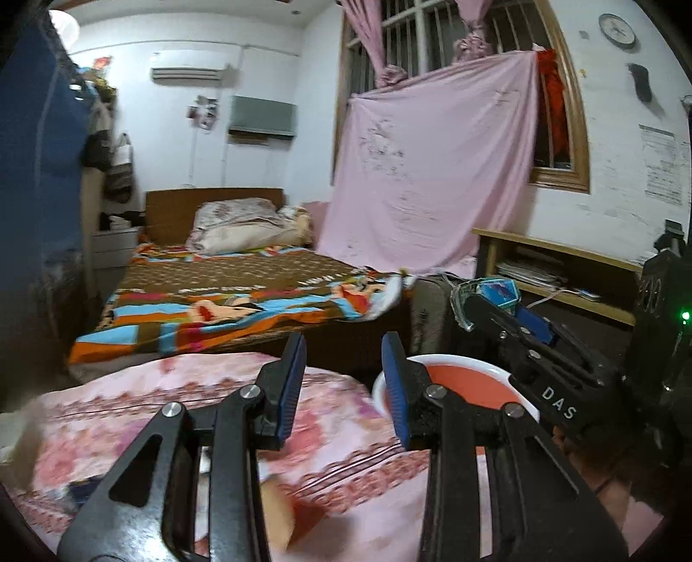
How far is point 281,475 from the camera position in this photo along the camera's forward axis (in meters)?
0.180

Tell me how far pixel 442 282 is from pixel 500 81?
1006mm

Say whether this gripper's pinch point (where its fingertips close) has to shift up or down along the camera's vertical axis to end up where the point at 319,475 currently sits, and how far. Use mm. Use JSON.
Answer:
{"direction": "down", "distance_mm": 137}

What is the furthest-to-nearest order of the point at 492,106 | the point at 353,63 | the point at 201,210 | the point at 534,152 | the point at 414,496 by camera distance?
the point at 201,210
the point at 353,63
the point at 492,106
the point at 534,152
the point at 414,496

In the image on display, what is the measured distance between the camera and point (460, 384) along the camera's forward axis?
45.5cm

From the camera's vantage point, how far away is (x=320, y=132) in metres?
2.071

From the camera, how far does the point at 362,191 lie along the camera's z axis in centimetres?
166.8

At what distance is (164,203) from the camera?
194.1cm

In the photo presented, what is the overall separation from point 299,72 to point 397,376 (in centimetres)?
325.3

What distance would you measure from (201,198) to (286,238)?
3.033ft

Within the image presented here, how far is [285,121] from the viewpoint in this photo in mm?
2381

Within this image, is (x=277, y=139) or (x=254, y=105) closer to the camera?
(x=254, y=105)

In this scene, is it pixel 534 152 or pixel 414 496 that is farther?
pixel 534 152

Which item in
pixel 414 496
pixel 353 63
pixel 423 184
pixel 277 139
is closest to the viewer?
pixel 414 496

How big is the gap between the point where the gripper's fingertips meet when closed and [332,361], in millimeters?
728

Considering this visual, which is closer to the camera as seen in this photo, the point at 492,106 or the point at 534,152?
the point at 534,152

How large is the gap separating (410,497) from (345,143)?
6.565ft

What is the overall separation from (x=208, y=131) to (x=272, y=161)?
29.80 inches

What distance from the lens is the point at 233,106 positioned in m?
2.059

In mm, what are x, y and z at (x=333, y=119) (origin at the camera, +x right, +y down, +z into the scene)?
(-62, -1256, 1873)

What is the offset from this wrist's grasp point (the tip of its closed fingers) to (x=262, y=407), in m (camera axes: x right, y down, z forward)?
(-0.023, 0.005, -0.060)

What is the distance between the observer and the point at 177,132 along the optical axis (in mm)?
1887

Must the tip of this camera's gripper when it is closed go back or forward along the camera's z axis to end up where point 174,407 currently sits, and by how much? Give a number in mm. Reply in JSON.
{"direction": "back", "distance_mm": 68}

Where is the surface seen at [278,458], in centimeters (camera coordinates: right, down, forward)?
(-5.9, 16.9, 20.0)

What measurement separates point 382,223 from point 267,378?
154.0cm

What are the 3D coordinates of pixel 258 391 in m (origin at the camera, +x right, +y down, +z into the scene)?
(-0.025, 0.035, 0.073)

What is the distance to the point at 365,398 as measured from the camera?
0.309 meters
